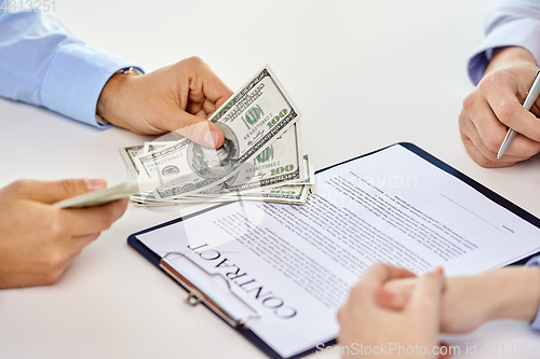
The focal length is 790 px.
(1) How far does the hundred dollar bill @ [242, 195] extend at its longest? Report lengths in centimeters.
Solution: 14.6
(2) Could you estimate how far the hundred dollar bill @ [242, 195] is from the camera? Report lengths in centimeters.
Solution: 65.3
(3) Find the depth of the fan of dollar bills. Report lengths in centimeters.
Solution: 68.3
